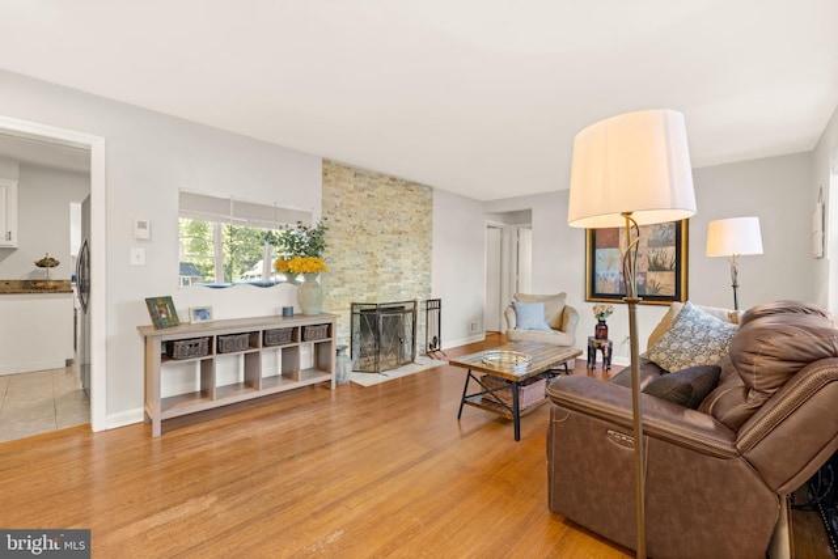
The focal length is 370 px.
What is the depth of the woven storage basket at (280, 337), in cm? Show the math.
Edge pixels: (263, 338), (293, 335)
Physical size ≈ 27.9 cm
Size in pixels = √((293 − 263)² + (338 − 335)²) = 30 px
Distance from the camera = focal length × physical size ÷ size in pixels = 370 × 27.9 ÷ 30 = 344.1 cm
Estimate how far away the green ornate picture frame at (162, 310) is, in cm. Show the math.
Edge pixels: (157, 296), (167, 328)
Physical size ≈ 25.5 cm
Size in pixels = √((167 − 157)² + (328 − 296)²) = 34 px
Distance from the camera = focal length × physical size ÷ size in pixels = 370 × 25.5 ÷ 34 = 277.5 cm
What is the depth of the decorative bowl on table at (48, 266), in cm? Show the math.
Edge pixels: (35, 260), (50, 279)
Physical size ≈ 28.5 cm
Size in pixels = √((50 − 35)² + (279 − 260)²) = 24 px
Distance from the camera = focal length × physical size ÷ size in pixels = 370 × 28.5 ÷ 24 = 439.4 cm
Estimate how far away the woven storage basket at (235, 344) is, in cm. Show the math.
Edge pixels: (217, 345), (250, 342)
Physical size ≈ 27.2 cm
Size in pixels = √((250 − 217)² + (345 − 342)²) = 33 px
Distance from the camera = focal length × physical size ÷ size in pixels = 370 × 27.2 ÷ 33 = 305.0 cm
